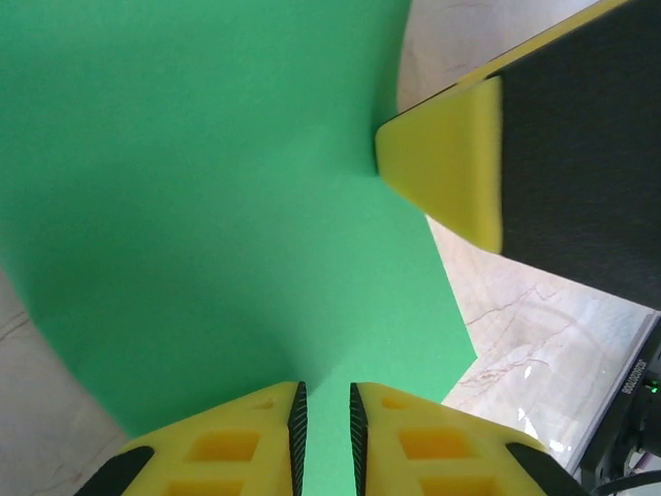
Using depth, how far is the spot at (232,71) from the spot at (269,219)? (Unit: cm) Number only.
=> 3.0
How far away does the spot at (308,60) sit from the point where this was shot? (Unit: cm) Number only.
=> 8.9
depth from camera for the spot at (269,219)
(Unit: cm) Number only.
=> 8.9
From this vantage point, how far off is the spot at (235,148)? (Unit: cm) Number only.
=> 8.1
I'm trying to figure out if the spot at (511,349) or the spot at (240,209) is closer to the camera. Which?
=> spot at (240,209)
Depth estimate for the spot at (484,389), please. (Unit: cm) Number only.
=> 17.2
